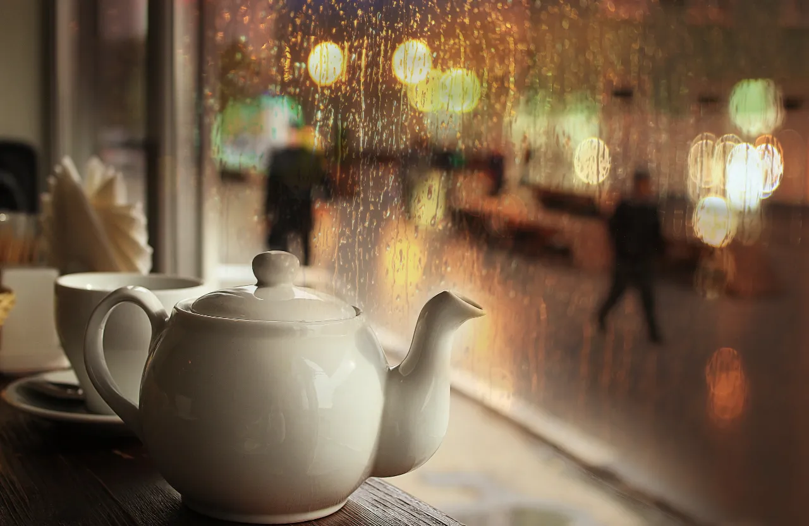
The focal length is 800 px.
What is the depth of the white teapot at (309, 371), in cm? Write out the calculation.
Opposite edges: (91, 314), (485, 314)
Physical span ≈ 23.5 cm
Span in pixels = 485 − 91 = 394 px
Depth = focal length × physical span ÷ span in pixels = 800 × 23.5 ÷ 394 = 47.7 cm
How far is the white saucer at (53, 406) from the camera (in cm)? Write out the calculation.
Opposite edges: (0, 393), (124, 428)
Physical span ≈ 11.4 cm
Span in pixels = √((124 − 0)² + (428 − 393)²) = 129 px
Depth = focal length × physical span ÷ span in pixels = 800 × 11.4 ÷ 129 = 70.7 cm
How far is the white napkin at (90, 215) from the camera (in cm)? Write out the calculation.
Opposite edges: (95, 156), (95, 272)
Physical span ≈ 14.3 cm
Span in pixels = 272 − 156 = 116 px
Depth = focal length × physical span ÷ span in pixels = 800 × 14.3 ÷ 116 = 98.6 cm
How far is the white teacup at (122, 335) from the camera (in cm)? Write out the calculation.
Opposite edges: (53, 290), (210, 290)
Physical span ≈ 13.0 cm
Span in pixels = 210 − 53 = 157 px
Depth = focal length × physical span ÷ span in pixels = 800 × 13.0 ÷ 157 = 66.2 cm
